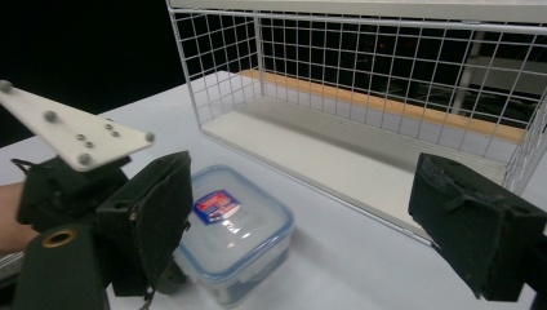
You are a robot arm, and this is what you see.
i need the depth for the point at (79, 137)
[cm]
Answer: 17.8 centimeters
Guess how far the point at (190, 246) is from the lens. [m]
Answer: 0.216 meters
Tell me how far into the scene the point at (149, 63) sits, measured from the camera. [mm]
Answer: 814 millimeters
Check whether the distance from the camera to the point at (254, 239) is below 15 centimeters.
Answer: no
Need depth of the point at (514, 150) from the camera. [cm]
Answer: 36.7 centimeters
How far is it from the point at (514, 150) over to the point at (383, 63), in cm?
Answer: 22.5 centimeters
